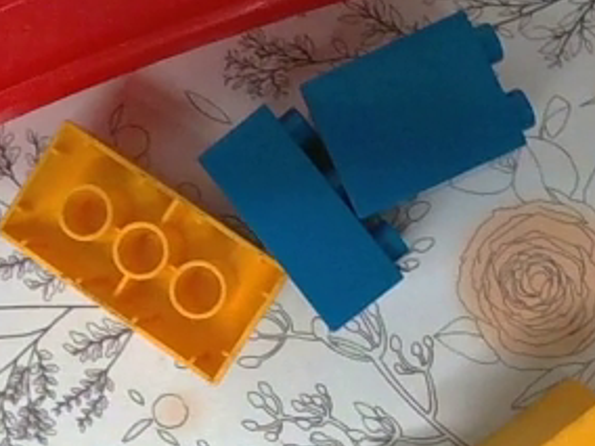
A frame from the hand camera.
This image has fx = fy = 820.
**Scanning sideways across the image, starting from which edge, right or left, would the yellow plastic brick at (93, 216) turn up later? Answer in JSON.**
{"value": "right"}

**Which way would a fan aimed from the yellow plastic brick at (93, 216) at the blue lego at (413, 116) push the air, left or right as seen by the camera? Answer in JSON.**
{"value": "right"}

**Suppose the blue lego at (413, 116) and a cup placed at the exact middle of the image trade positions. Which way does the cup travel, left or right? Answer in JSON.**
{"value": "right"}

